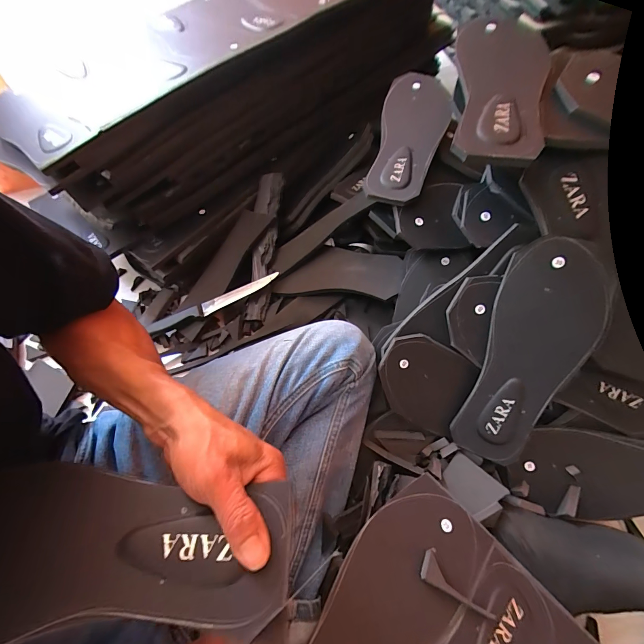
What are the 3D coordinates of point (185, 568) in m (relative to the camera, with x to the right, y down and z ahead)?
(-0.083, 0.149, 0.194)

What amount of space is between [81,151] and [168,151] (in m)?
0.099

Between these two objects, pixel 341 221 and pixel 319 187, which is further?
pixel 319 187

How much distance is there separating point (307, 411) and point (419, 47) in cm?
74.5

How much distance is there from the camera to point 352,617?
0.269 metres

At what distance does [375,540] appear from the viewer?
12.00 inches

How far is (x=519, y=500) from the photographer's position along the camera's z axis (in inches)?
14.75

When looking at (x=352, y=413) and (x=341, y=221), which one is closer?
(x=352, y=413)

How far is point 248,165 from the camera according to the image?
549mm

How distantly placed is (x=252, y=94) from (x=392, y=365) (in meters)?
0.459

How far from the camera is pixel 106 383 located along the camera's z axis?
27.0 cm

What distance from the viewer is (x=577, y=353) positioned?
33.5cm

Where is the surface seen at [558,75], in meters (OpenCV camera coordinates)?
(0.253, -0.264, 0.344)

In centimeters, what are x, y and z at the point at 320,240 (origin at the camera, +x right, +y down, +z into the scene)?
(-0.2, -13.6, 53.4)

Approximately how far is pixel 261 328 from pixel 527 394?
1.245ft

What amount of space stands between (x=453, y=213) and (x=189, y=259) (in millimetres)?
410

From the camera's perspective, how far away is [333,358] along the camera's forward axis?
0.367 meters

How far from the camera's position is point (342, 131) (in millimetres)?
603

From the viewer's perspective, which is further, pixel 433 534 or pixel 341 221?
pixel 341 221

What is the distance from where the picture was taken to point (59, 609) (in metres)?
0.182

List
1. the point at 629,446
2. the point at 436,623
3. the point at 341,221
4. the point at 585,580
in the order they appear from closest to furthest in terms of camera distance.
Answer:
the point at 436,623 < the point at 585,580 < the point at 629,446 < the point at 341,221

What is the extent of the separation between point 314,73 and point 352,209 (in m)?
0.252

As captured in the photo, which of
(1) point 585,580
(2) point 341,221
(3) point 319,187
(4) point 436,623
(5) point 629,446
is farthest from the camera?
(3) point 319,187
